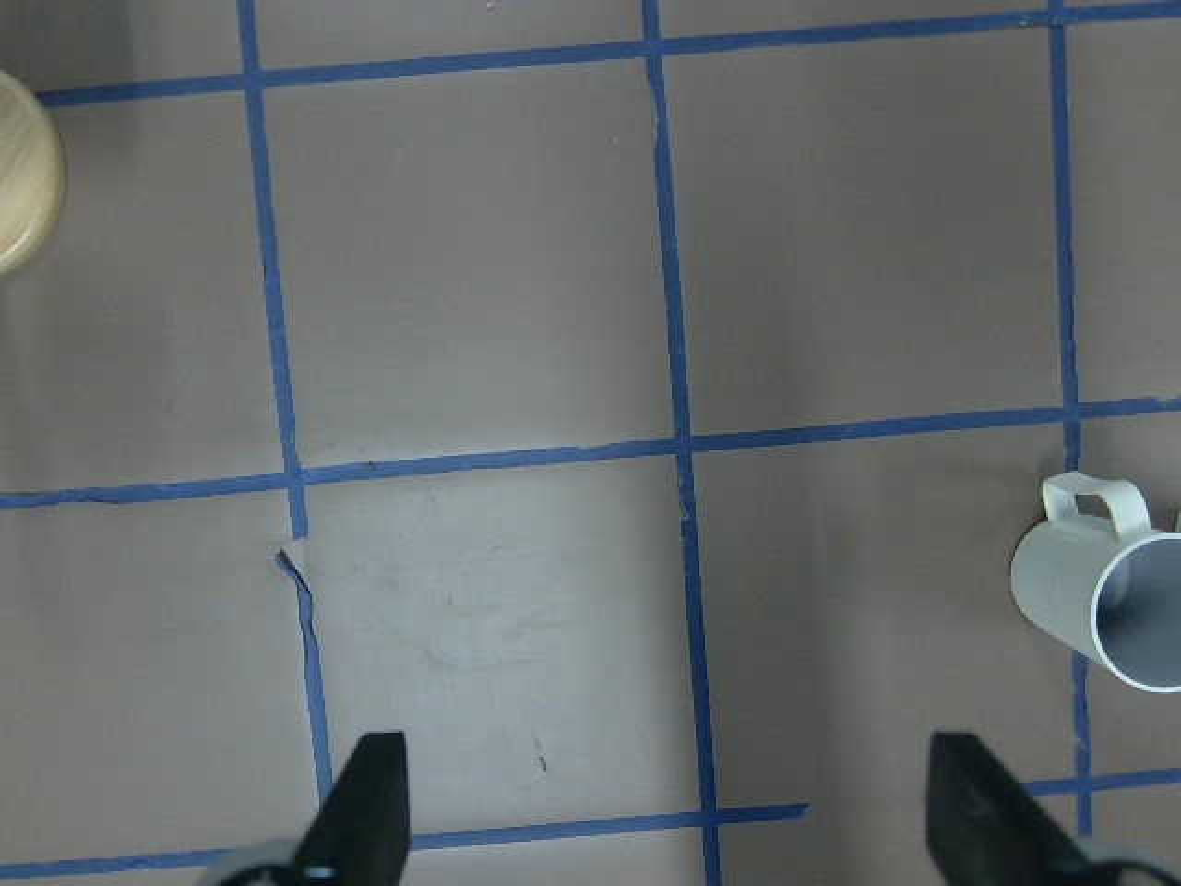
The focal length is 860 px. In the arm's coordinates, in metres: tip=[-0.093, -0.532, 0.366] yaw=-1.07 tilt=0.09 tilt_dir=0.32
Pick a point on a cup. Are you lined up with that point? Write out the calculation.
Cup: at (1097, 580)
Spot straight below the gripper: (611, 524)
Gap right in the picture ≈ 0.252 m
Gap up in the picture ≈ -0.024 m
Picture right, in the arm's axes = (cos(yaw), sin(yaw)) = (cos(-1.07), sin(-1.07)) = (0.480, -0.877)
Picture up, in the arm's axes = (-sin(yaw), cos(yaw)) = (0.877, 0.480)
Move = gap right × picture right + gap up × picture up = 0.252 × (0.480, -0.877) + (-0.024) × (0.877, 0.480) = (0.100, -0.233) m
Target = tip + move = (-0.093, -0.532) + (0.100, -0.233) = (0.007, -0.765) m
Length of the move = √(0.100² + (-0.233)²) = 0.254 m
Lined up (within 0.02 m)? 0.254 ≥ 0.02, so no
